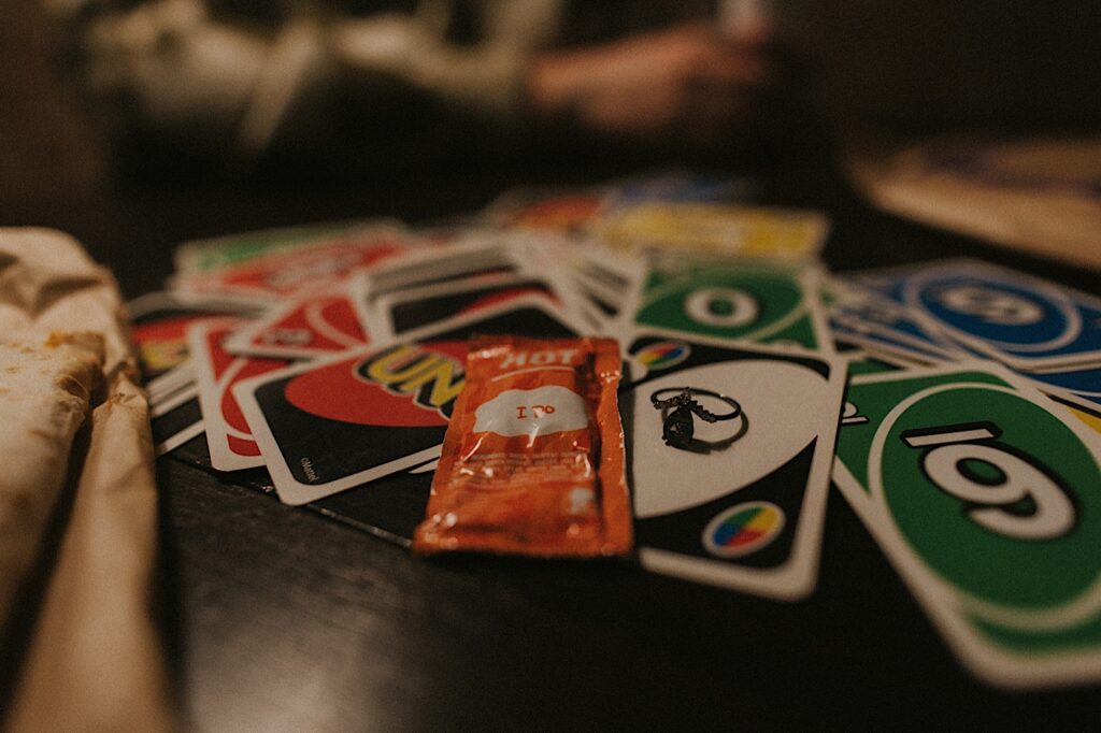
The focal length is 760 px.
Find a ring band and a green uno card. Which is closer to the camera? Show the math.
Ring band: at (695, 405), depth ≈ 16.4 cm
Green uno card: at (268, 243), depth ≈ 29.6 cm
Comparison: 16.4 < 29.6
Closer: ring band
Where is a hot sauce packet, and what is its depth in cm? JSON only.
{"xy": [532, 455], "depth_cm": 15.1}
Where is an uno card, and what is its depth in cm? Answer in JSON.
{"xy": [374, 404], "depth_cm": 17.5}
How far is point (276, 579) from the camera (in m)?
0.135
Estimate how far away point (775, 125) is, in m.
0.376
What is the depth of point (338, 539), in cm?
14.1
